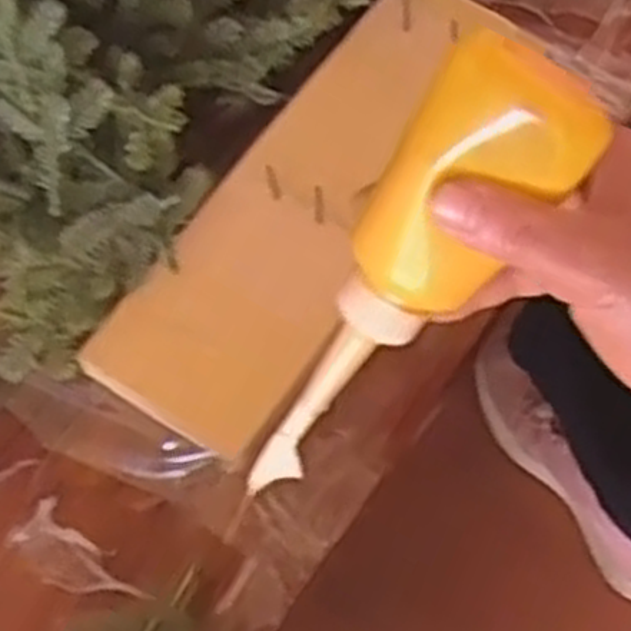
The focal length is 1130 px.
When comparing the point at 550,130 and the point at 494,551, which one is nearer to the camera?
the point at 550,130

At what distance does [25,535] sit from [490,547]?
48.0cm

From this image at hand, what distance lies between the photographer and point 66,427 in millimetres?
477

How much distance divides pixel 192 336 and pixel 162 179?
0.231 ft

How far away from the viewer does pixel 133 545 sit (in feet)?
1.507

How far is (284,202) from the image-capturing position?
48.7 cm

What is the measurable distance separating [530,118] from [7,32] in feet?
0.792

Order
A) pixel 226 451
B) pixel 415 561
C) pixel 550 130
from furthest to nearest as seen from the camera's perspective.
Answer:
1. pixel 415 561
2. pixel 226 451
3. pixel 550 130

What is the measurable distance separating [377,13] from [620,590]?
20.29 inches

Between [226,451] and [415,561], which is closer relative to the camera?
[226,451]

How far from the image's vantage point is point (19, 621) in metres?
0.450

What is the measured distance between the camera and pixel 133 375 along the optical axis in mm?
464

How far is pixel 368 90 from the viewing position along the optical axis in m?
0.508

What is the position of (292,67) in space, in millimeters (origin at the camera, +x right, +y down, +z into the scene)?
(-11, -116, 523)

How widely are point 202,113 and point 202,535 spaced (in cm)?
19.0

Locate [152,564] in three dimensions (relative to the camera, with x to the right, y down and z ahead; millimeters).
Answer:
(-63, 97, 455)

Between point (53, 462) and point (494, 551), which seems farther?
point (494, 551)

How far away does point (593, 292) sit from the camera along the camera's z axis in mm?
339

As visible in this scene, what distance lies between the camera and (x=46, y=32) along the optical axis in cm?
46.9

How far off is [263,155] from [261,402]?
10.7 centimetres

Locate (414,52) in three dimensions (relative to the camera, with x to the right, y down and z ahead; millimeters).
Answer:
(46, -122, 516)

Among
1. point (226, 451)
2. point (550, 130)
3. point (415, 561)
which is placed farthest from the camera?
point (415, 561)

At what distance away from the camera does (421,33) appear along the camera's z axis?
1.687 ft
